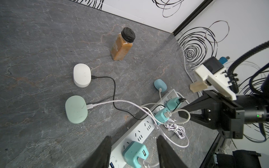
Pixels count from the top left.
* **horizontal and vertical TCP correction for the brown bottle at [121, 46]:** 3.6 cm to the left / 5.6 cm up
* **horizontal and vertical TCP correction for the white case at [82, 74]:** 13.2 cm to the left / 0.0 cm up
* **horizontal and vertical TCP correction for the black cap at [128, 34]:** 1.4 cm to the left / 8.7 cm up
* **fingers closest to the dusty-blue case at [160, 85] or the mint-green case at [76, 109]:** the mint-green case
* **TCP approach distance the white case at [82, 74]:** 16.4 cm
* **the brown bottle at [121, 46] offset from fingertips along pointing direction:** 24.8 cm
